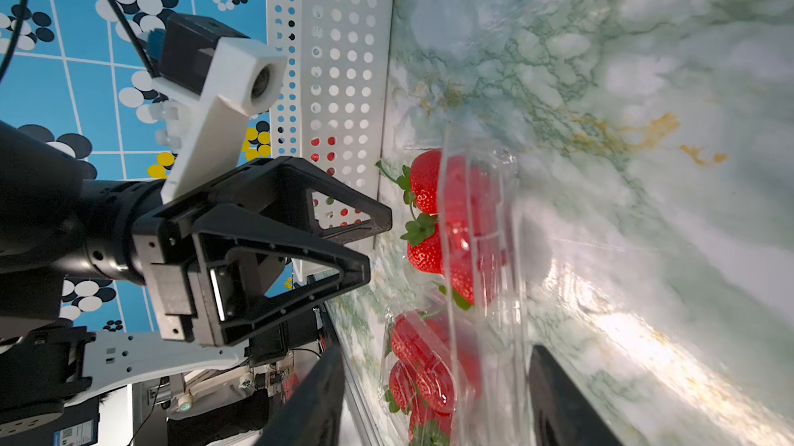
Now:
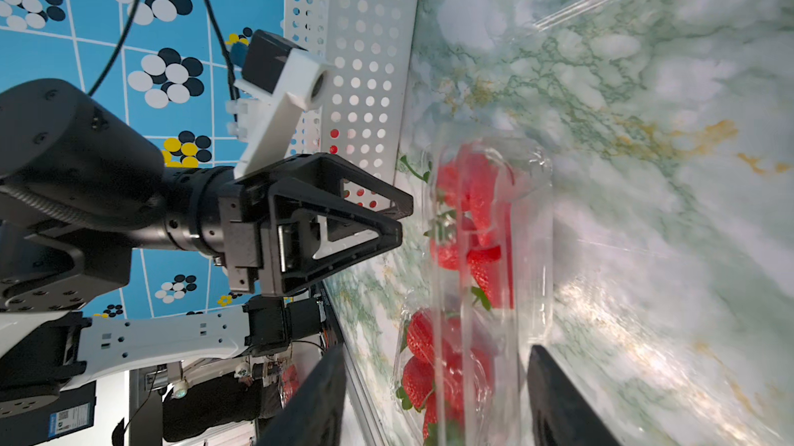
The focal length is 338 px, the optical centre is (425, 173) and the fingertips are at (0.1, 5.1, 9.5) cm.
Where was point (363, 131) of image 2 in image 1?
[344, 138]
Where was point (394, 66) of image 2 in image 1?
[372, 72]
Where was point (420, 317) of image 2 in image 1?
[403, 319]
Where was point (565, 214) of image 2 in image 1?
[532, 212]
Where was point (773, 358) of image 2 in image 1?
[722, 345]
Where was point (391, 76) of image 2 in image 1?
[370, 82]
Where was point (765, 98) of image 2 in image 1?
[702, 90]
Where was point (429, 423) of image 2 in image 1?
[415, 425]
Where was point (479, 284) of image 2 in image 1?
[456, 285]
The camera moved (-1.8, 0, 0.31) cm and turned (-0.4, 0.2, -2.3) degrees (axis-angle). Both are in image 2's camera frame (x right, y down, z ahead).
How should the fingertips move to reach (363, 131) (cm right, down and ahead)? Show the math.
Same point in image 1: (344, 138)
Lens distortion: small
With the camera's turn undone = (344, 138) rotated by (0.4, -0.2, 2.3) degrees = (344, 132)
Disparity in x = 344 − 363 = -19 px
Pixels from centre = 344 − 425 = -81 px
Depth = (focal length × move right − pixels from centre × move ahead) / disparity = (338 × (-1.8) − (-81) × 0.31) / (-19) = (-608.4 − (-25.11)) / (-19) = -583.29 / (-19) = 30.7 cm
Right of the camera ≈ -5.7 cm
Down from the camera ≈ -3.6 cm
Offset = (right, down, depth) − fingertips = (-5.7, -3.6, 30.7) − (0.1, 5.1, 9.5) = (-5.8, -8.7, 21.2) cm
Between the fingers? no
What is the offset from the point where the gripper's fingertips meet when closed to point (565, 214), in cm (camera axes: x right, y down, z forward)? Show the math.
Same point in image 1: (532, 212)
Lens distortion: small
With the camera's turn undone = (532, 212) rotated by (0.4, -0.2, 2.3) degrees = (529, 214)
Disparity in x = 529 − 565 = -36 px
Pixels from centre = 529 − 425 = 104 px
Depth = (focal length × move right − pixels from centre × move ahead) / disparity = (338 × (-1.8) − 104 × 0.31) / (-36) = (-608.4 − 32.24) / (-36) = -640.64 / (-36) = 17.8 cm
Right of the camera ≈ 7.4 cm
Down from the camera ≈ 2.0 cm
Offset = (right, down, depth) − fingertips = (7.4, 2.0, 17.8) − (0.1, 5.1, 9.5) = (7.3, -3.1, 8.3) cm
Between the fingers? no
